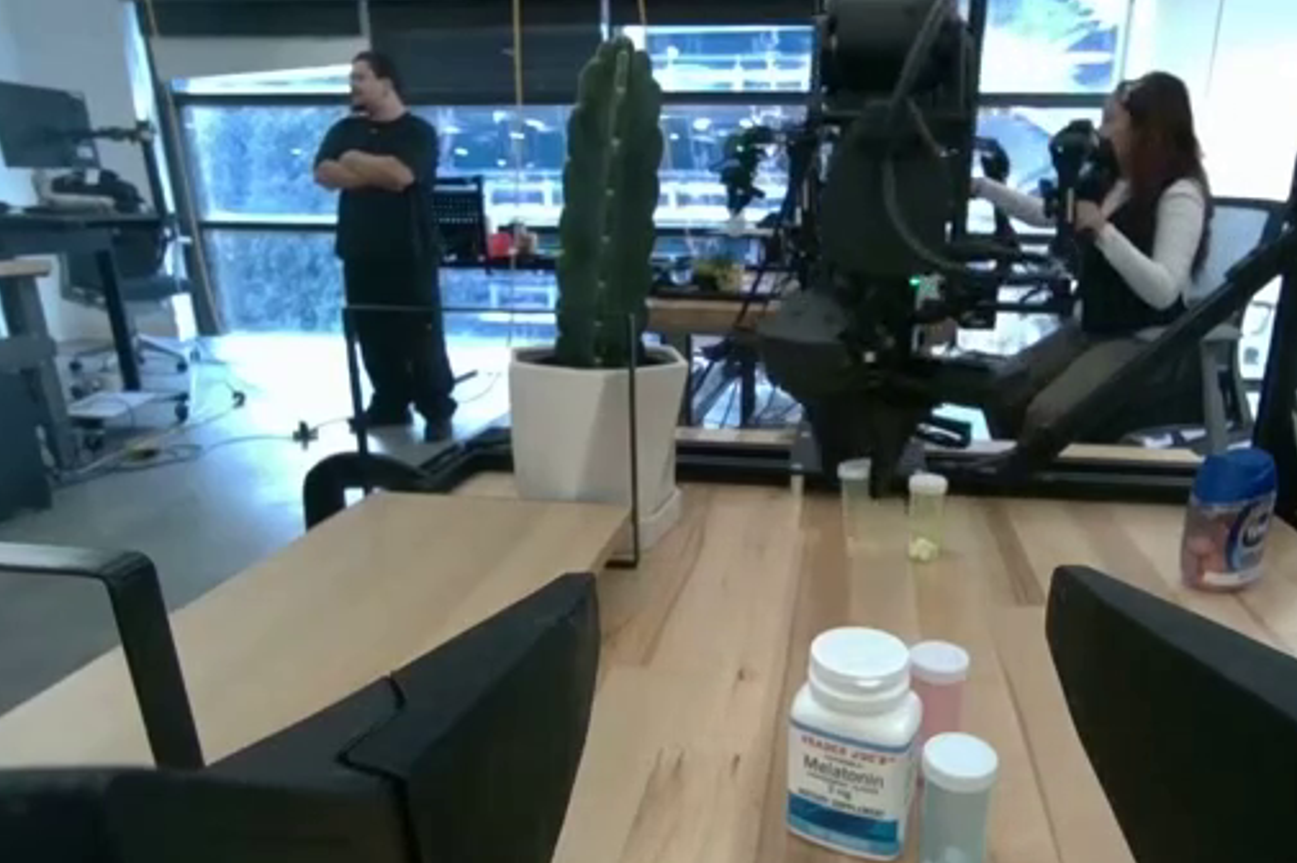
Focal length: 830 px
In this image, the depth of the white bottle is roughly 313 mm.
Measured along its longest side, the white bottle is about 89 mm.
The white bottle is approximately 48 mm in width.
